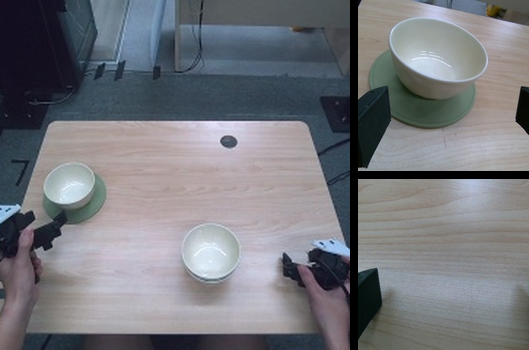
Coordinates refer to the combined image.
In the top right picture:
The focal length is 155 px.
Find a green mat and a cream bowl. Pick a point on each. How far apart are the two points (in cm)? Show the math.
Green mat: at (420, 110), depth ≈ 19.5 cm
Cream bowl: at (438, 57), depth ≈ 24.8 cm
Gap in the image plane ≈ 8.0 cm
Depth gap = 24.8 − 19.5 = 5.3 cm
Total distance = √(gap in the image plane² + depth gap²) = √(8.0² + 5.3²) = 9.6 cm
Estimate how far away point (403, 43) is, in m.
0.21
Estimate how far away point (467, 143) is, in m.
0.19
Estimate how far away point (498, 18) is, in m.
2.24
